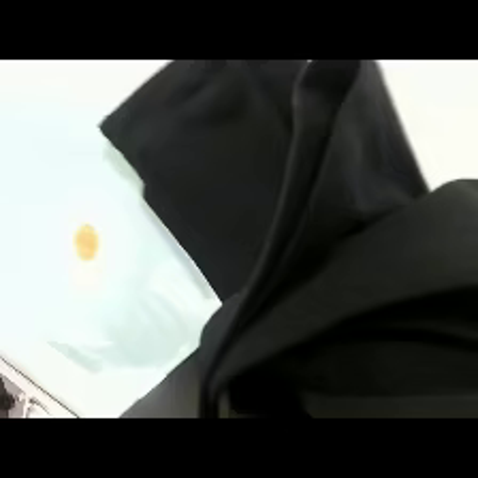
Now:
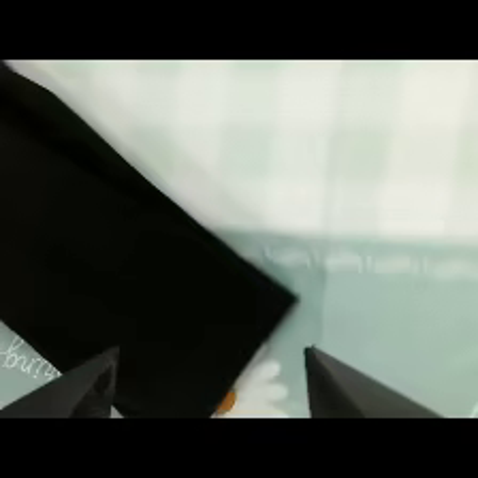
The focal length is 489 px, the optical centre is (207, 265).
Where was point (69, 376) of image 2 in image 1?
on the gripper
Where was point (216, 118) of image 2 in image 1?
out of view
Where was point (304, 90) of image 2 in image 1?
out of view
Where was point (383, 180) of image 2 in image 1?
out of view
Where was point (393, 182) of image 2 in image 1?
out of view
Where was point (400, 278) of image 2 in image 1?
out of view
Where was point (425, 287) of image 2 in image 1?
out of view
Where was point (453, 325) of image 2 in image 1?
out of view
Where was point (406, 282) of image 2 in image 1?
out of view
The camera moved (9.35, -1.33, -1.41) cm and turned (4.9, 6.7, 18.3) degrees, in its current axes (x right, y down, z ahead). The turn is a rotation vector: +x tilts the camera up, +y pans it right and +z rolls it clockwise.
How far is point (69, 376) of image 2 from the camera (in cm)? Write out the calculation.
Match in image 1: it moves with the camera, so can't triangulate
Depth by eye ≈ 16.0 cm
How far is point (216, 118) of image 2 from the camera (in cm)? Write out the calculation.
Match in image 1: out of view, so can't triangulate
Depth by eye ≈ 35.8 cm
